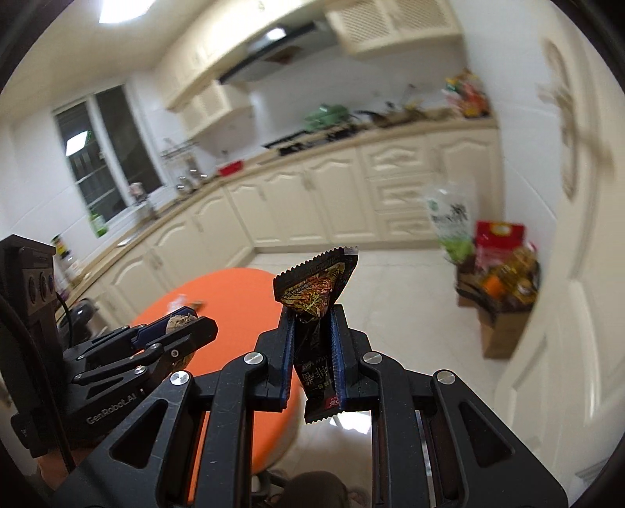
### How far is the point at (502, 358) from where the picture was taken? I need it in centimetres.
About 71 centimetres from the camera.

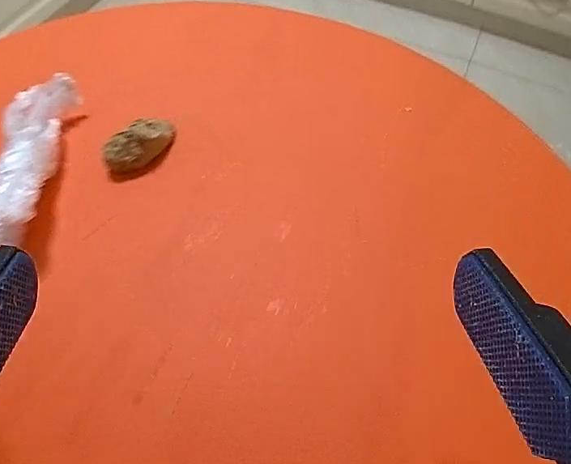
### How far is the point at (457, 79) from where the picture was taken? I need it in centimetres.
About 27 centimetres from the camera.

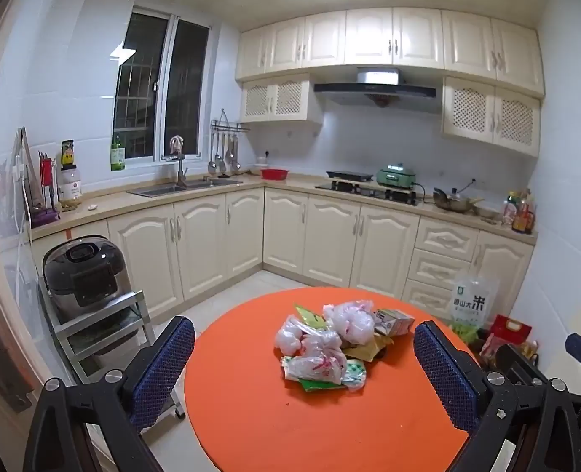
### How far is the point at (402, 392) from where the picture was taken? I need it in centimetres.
About 46 centimetres from the camera.

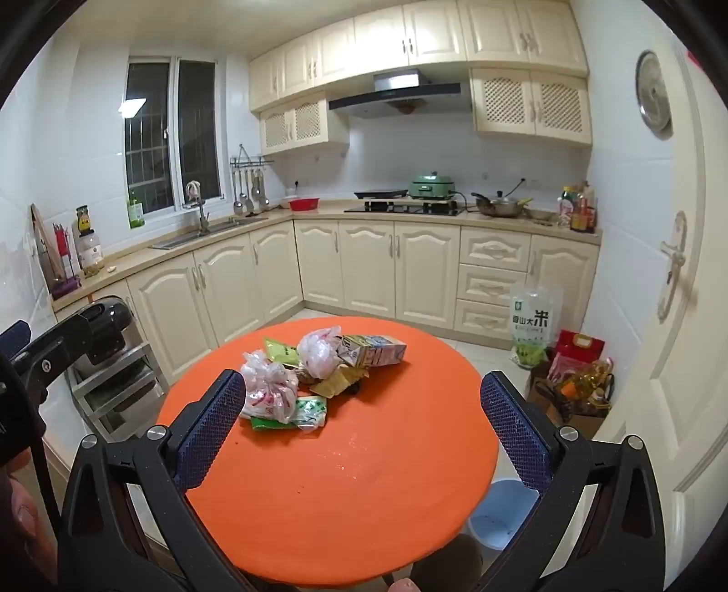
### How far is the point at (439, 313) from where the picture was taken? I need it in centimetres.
About 175 centimetres from the camera.

